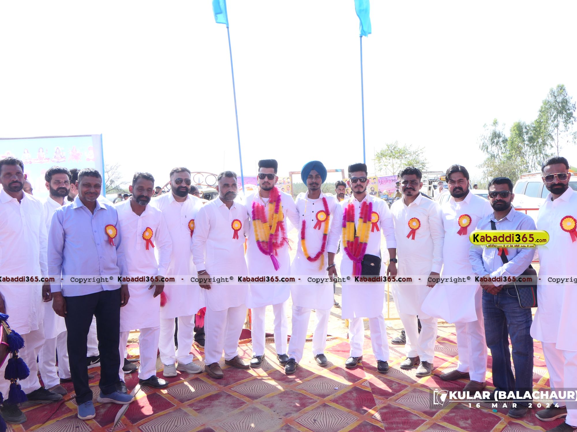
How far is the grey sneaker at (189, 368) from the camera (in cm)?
452.6
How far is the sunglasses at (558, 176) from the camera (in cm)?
317.7
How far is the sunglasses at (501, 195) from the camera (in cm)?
343.4
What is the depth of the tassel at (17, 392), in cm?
275.0
